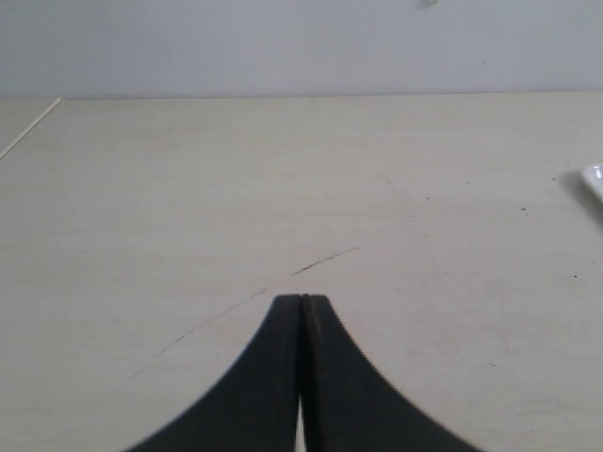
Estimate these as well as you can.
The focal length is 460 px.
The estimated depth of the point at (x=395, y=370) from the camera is 300 millimetres.
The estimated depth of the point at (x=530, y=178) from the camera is 476 millimetres.
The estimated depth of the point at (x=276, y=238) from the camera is 411 millimetres.
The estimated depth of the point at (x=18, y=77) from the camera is 684 millimetres.
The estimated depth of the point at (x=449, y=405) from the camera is 279 millimetres.
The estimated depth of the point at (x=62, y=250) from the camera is 407 millimetres.
